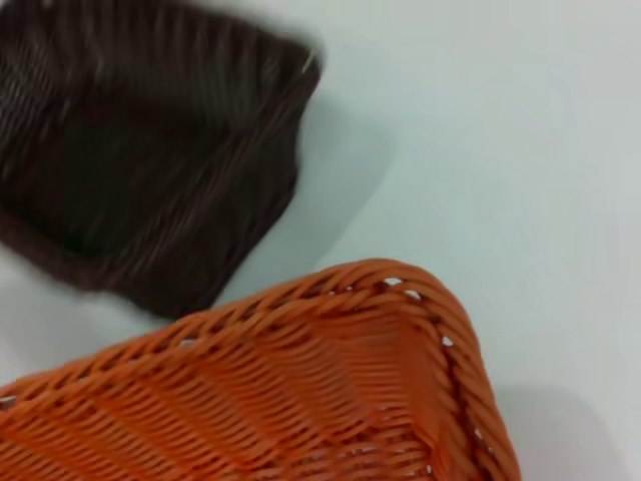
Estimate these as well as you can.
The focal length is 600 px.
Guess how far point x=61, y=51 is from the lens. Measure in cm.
48.3 cm.
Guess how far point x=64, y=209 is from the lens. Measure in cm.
46.0 cm.
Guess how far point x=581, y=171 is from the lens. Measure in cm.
39.4 cm.
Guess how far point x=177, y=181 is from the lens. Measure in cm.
45.4 cm.
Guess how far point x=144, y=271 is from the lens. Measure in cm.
30.5 cm.
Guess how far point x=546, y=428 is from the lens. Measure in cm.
32.0 cm.
